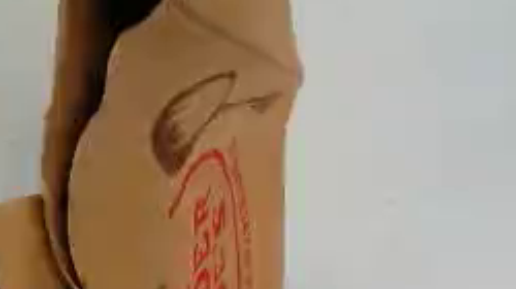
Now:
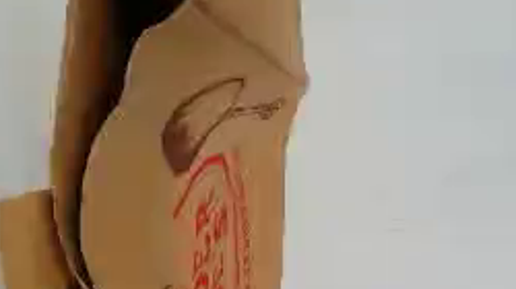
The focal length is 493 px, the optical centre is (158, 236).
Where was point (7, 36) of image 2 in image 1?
out of view
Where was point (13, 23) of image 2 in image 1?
out of view
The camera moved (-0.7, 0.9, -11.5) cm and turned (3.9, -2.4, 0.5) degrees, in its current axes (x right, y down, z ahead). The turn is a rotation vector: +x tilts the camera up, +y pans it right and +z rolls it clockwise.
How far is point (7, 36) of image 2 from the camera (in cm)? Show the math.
In image 1: out of view, so can't triangulate
Depth by eye ≈ 104.5 cm
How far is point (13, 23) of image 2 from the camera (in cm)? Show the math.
In image 1: out of view, so can't triangulate
Depth by eye ≈ 104.0 cm
